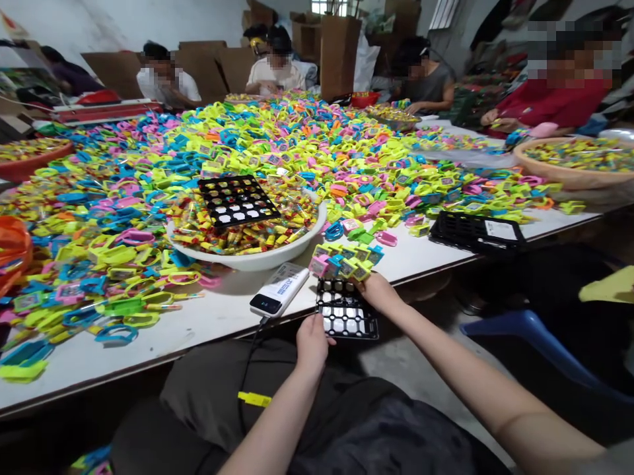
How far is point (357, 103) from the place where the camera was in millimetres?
1795

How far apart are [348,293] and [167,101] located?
8.309ft

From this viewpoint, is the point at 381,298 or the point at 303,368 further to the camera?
the point at 381,298

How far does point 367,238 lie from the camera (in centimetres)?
57.4

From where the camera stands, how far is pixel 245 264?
47.1 cm

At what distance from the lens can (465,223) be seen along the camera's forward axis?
0.55 meters

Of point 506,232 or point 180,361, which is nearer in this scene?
point 180,361

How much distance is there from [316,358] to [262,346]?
0.14 metres

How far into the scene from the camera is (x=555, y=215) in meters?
0.67

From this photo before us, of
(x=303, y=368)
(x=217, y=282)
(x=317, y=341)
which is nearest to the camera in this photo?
(x=303, y=368)

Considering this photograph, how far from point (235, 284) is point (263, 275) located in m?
0.07

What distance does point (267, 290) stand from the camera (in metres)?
0.43

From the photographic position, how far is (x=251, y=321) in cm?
40.9

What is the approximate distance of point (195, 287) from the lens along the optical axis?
464mm

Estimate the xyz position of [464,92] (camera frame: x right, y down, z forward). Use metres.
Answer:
(1.832, -2.388, 2.523)

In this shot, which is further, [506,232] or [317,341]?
[506,232]

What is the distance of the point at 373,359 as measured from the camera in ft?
2.78

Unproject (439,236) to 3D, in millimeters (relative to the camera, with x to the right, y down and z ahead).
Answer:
(336, -4, 573)

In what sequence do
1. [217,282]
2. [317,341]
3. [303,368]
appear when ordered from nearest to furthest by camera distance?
1. [303,368]
2. [317,341]
3. [217,282]

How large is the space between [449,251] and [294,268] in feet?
1.36

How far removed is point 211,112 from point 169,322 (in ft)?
3.42

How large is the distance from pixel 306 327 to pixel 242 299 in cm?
16.0

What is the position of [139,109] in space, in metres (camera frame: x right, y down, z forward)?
(-0.878, -0.839, 0.979)
